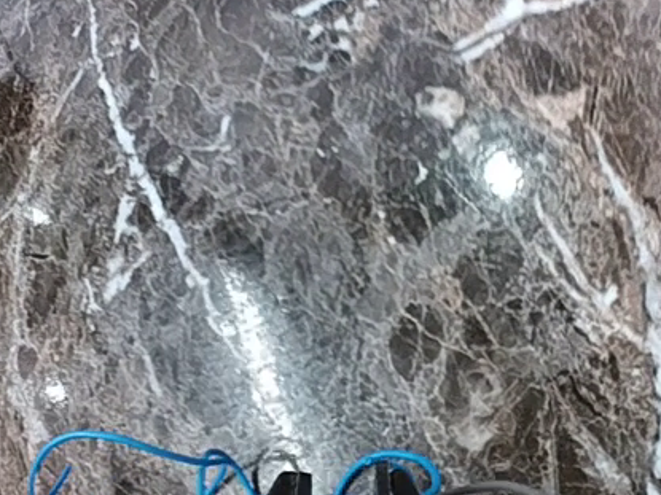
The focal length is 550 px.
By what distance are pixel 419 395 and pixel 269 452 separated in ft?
0.156

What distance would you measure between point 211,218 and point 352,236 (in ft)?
0.181

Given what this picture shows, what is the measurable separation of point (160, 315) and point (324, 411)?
0.072 metres

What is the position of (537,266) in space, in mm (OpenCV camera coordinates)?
(52, 5, 131)

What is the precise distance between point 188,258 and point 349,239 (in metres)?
0.061

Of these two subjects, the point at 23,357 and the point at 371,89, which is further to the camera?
the point at 23,357

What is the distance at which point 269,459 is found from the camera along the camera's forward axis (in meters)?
0.149

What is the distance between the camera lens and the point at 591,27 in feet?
0.464

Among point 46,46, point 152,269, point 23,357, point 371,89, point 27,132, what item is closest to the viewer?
point 371,89

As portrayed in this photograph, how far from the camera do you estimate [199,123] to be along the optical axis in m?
0.204

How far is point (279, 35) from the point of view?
19.9 centimetres

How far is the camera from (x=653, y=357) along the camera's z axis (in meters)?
0.111

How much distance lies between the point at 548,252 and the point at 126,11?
0.808 ft

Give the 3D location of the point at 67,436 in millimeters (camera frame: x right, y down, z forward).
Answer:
(-104, 76, 191)

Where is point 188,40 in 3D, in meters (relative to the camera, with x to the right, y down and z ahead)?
(-0.063, -0.091, 0.225)

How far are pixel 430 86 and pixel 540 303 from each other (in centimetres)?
7.4

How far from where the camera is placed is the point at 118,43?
0.254m

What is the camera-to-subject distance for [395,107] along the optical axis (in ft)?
0.540

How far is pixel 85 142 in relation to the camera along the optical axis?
23.9 centimetres

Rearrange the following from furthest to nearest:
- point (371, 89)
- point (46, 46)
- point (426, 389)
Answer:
1. point (46, 46)
2. point (371, 89)
3. point (426, 389)

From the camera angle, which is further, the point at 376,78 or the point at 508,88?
the point at 376,78

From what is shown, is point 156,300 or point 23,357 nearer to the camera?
point 156,300

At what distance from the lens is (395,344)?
0.468 ft
